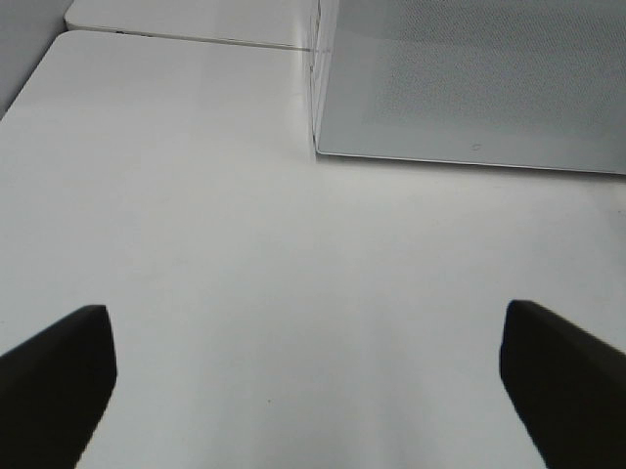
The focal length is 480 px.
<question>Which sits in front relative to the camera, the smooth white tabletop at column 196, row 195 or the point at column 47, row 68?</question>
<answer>the smooth white tabletop at column 196, row 195</answer>
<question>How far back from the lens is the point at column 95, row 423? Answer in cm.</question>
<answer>~11.1cm</answer>
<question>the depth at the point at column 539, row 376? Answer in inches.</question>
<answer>~4.2in</answer>
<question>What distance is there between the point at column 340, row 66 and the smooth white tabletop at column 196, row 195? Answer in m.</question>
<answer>~0.195m</answer>
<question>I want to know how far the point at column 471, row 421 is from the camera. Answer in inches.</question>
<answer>~14.5in</answer>
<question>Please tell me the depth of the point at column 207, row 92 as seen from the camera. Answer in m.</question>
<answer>~0.627m</answer>
